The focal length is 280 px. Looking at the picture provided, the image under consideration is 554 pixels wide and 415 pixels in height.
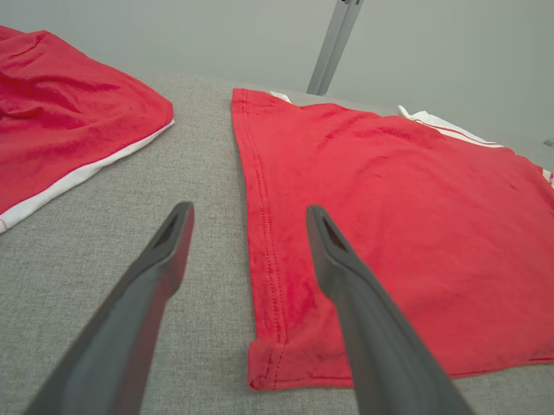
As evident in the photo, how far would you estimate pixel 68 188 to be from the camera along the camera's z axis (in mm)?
180

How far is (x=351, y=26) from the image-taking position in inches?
26.08

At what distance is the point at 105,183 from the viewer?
0.194 m

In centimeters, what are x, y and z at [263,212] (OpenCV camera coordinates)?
(-1.0, 0.3, 20.3)

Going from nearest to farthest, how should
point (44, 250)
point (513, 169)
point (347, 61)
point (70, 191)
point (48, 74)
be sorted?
point (44, 250) < point (70, 191) < point (48, 74) < point (513, 169) < point (347, 61)

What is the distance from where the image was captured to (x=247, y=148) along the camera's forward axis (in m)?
0.250

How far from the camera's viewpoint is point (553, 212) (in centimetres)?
33.5

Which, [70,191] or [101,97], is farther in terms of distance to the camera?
[101,97]

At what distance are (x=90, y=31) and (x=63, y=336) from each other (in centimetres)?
67.6

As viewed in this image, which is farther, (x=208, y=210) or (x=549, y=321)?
(x=549, y=321)

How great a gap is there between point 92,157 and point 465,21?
35.18 inches

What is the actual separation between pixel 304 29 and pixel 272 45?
81 millimetres

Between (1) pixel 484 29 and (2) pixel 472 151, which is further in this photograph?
(1) pixel 484 29

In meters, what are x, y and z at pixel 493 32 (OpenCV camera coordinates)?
(0.551, -0.447, 0.744)

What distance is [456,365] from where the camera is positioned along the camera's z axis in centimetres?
18.7

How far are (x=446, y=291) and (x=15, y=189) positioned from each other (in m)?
0.308

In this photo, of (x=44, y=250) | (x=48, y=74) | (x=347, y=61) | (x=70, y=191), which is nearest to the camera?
(x=44, y=250)

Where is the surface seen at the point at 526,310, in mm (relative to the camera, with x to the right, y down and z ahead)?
(189, 79, 231)

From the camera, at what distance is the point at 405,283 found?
0.695 feet

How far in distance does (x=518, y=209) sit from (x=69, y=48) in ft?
1.626

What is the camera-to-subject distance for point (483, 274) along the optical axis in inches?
9.40

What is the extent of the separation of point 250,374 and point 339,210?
0.146 m

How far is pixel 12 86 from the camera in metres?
0.212
